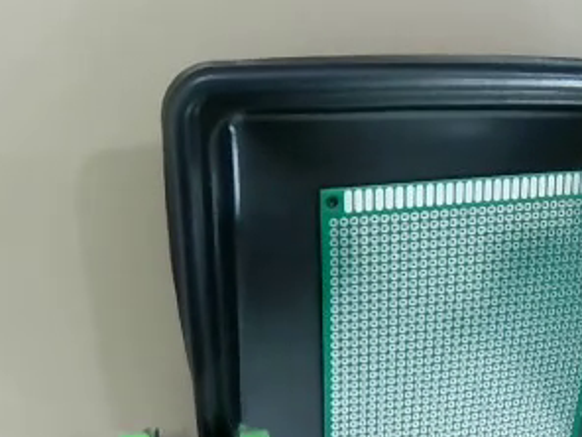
Compute the depth of the surface at column 115, row 197 in camera coordinates.
[A] 11 inches
[B] 6 inches
B
i need the depth for the surface at column 392, row 426
[A] 8 inches
[B] 4 inches
[C] 14 inches
[D] 25 inches
A
Give me the range from the camera to the surface at column 44, row 252.
[A] 6 inches
[B] 3 inches
[C] 2 inches
A
Pick the nearer of the surface at column 238, row 99 and the surface at column 557, row 306.
[A] the surface at column 557, row 306
[B] the surface at column 238, row 99
B
depth from camera for the surface at column 229, row 201
[A] 11 inches
[B] 6 inches
B
Measure the surface at column 392, row 426 to the surface at column 557, row 306, straight line.
[A] 2 inches
[B] 4 inches
A
How far away does the surface at column 577, row 89 sit from the point where this was shot?
[A] 5 inches
[B] 11 inches
A
